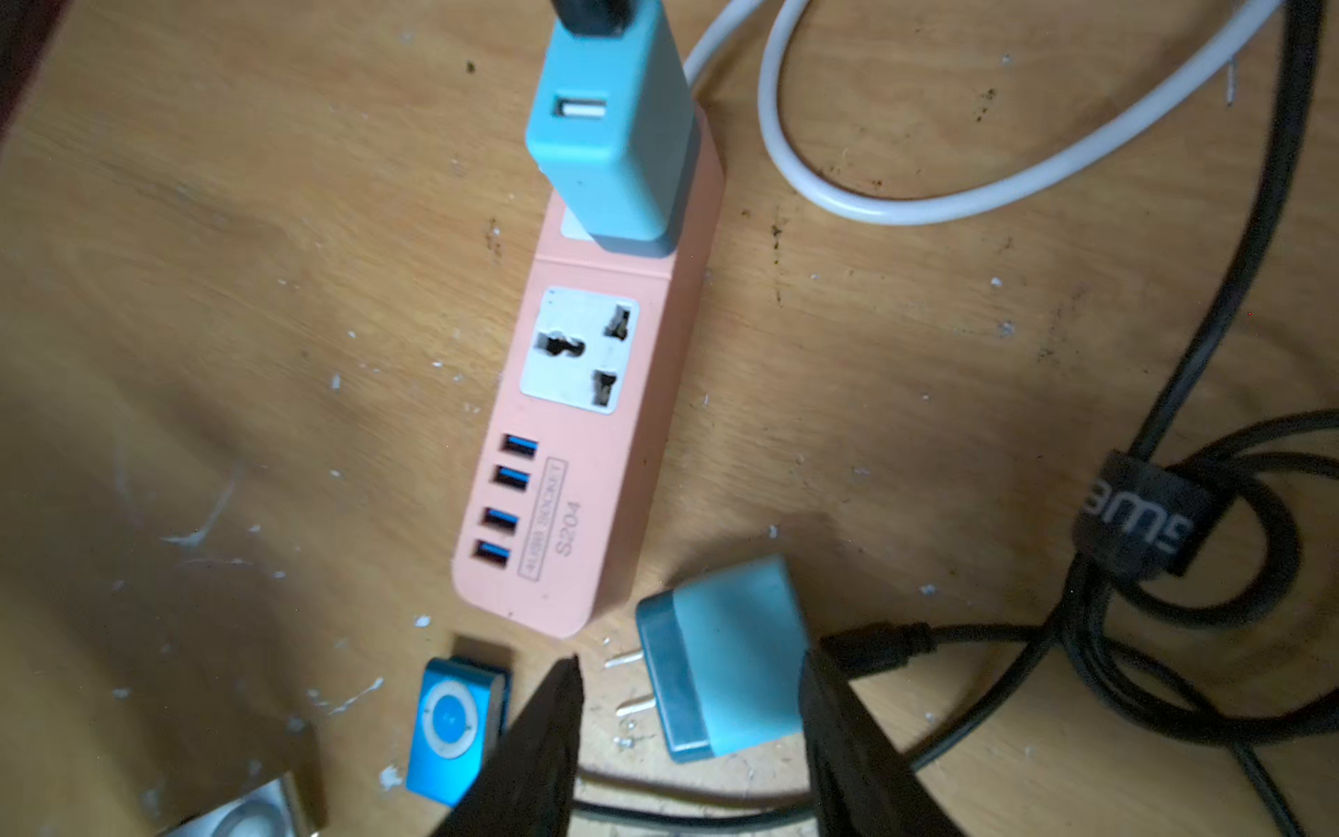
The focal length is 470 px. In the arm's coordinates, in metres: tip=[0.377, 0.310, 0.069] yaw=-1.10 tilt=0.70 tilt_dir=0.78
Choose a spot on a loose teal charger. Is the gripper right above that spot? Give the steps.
Loose teal charger: pixel (725, 652)
Where the gripper would land: (710, 643)
Offset right in the picture: about 0.004 m
Offset up in the picture: about -0.002 m
Picture right, in the arm's axes = (cos(yaw), sin(yaw)) = (cos(-1.10), sin(-1.10)) = (0.454, -0.891)
Picture up, in the arm's axes = (-sin(yaw), cos(yaw)) = (0.891, 0.454)
Move = offset right * picture right + offset up * picture up = 0.004 * (0.454, -0.891) + (-0.002) * (0.891, 0.454) = (0.000, -0.004) m
Target = tip + move = (0.377, 0.310) + (0.000, -0.004) = (0.377, 0.306) m
Distance to move = sqrt(0.000^2 + (-0.004)^2) = 0.004 m
Lined up (within 0.02 m)? 0.004 < 0.02, so yes
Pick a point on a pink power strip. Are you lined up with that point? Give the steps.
Pink power strip: pixel (601, 463)
Where the gripper would land: (710, 643)
Offset right in the picture: about -0.031 m
Offset up in the picture: about 0.045 m
Picture right, in the arm's axes = (cos(yaw), sin(yaw)) = (cos(-1.10), sin(-1.10)) = (0.454, -0.891)
Picture up, in the arm's axes = (-sin(yaw), cos(yaw)) = (0.891, 0.454)
Move = offset right * picture right + offset up * picture up = -0.031 * (0.454, -0.891) + 0.045 * (0.891, 0.454) = (0.026, 0.048) m
Target = tip + move = (0.377, 0.310) + (0.026, 0.048) = (0.403, 0.358) m
Distance to move = sqrt(0.026^2 + 0.048^2) = 0.055 m
Lined up (within 0.02 m)? 0.055 >= 0.02, so no
